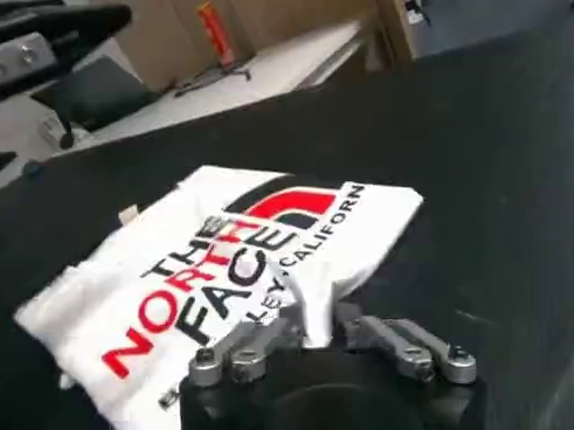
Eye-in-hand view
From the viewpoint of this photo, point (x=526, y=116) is 11 in away.
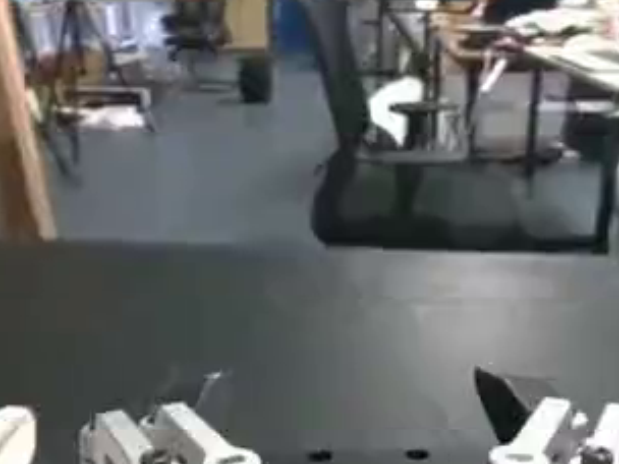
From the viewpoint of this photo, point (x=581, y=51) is 79 in away.
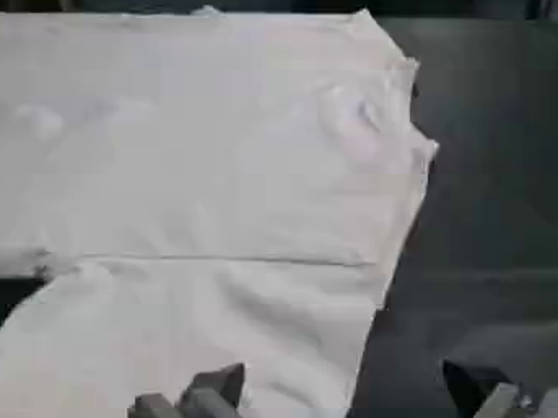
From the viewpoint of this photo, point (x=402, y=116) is 18 in away.
